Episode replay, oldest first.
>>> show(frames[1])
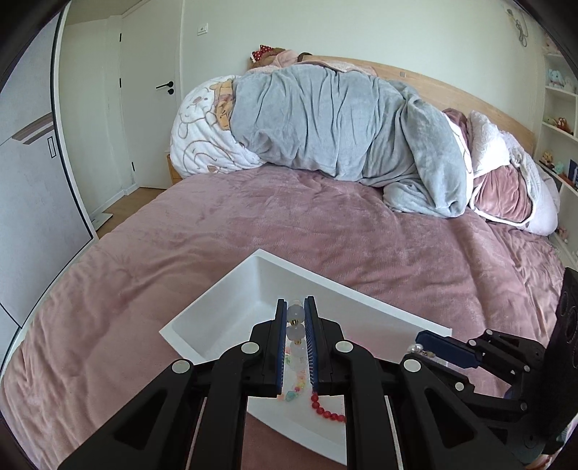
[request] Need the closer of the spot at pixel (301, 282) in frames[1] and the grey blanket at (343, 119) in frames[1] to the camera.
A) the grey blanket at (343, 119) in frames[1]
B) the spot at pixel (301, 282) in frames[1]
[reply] B
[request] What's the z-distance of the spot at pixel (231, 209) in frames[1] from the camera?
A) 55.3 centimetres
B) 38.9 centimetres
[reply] A
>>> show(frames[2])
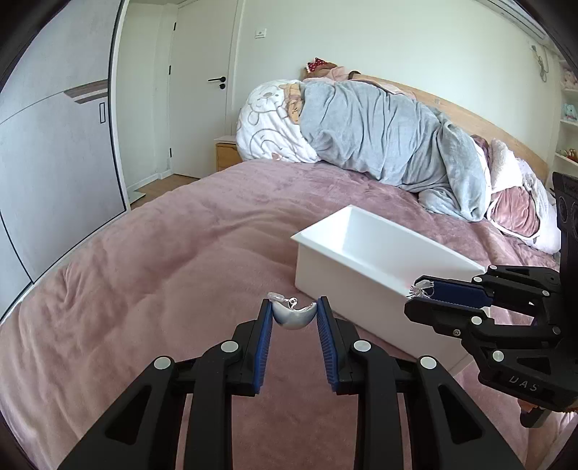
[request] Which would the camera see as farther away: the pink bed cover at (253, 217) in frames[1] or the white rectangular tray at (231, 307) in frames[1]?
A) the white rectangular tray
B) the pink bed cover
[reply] B
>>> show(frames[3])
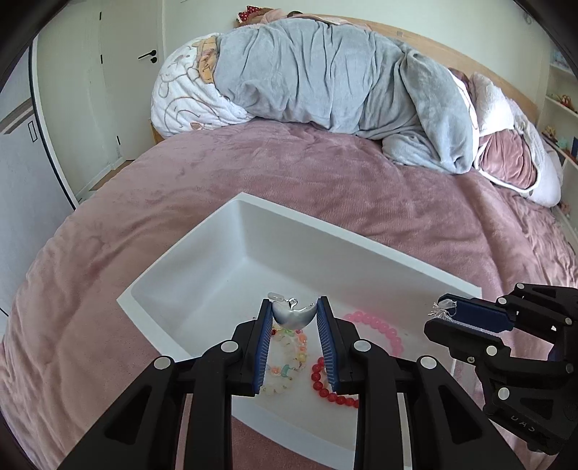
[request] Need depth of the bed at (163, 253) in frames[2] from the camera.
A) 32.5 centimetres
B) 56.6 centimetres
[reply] A
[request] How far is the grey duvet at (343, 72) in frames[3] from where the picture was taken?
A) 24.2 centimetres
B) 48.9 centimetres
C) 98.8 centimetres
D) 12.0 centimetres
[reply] B
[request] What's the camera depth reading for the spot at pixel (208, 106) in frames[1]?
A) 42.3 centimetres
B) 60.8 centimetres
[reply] B
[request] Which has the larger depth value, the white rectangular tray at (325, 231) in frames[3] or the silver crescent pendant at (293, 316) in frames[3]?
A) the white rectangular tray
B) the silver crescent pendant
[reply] A
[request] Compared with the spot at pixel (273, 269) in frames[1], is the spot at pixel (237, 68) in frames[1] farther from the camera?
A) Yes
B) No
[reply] A
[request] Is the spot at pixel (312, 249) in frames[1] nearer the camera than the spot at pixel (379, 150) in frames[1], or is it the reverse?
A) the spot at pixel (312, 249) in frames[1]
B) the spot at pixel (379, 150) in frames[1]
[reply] A
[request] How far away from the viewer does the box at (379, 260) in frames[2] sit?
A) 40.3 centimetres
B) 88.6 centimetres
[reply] A
